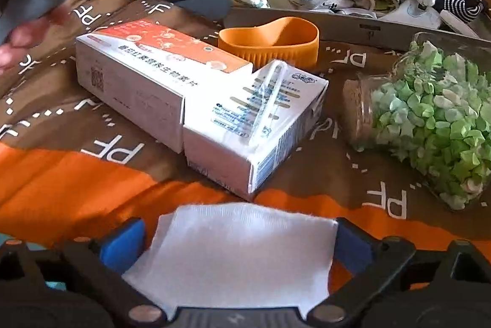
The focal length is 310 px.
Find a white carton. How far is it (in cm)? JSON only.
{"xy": [220, 126], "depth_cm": 19.3}
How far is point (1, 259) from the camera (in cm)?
6.2
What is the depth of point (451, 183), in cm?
16.6
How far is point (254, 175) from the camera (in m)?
0.18
